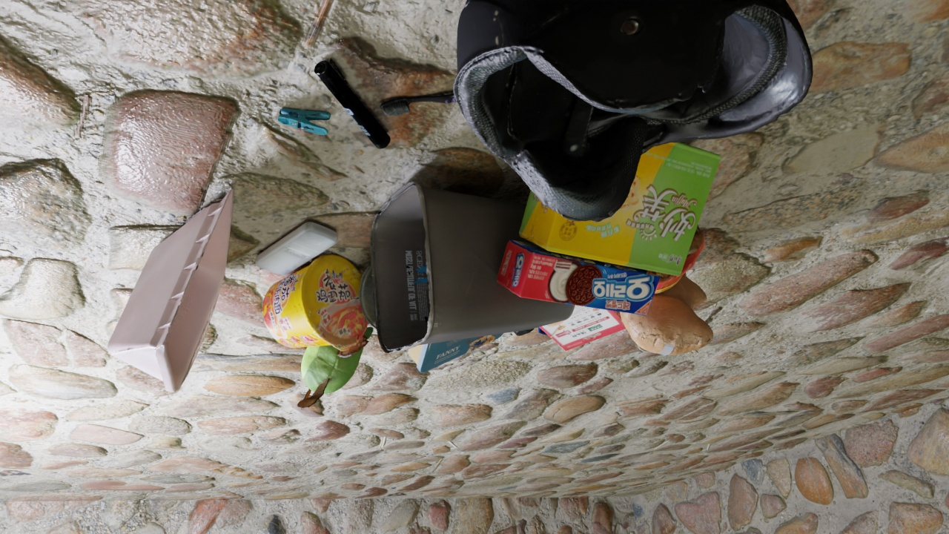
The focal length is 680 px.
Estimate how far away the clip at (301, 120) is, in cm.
73.7
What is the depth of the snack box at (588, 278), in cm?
83.0
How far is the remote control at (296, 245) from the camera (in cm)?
97.2
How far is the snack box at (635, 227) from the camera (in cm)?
80.9
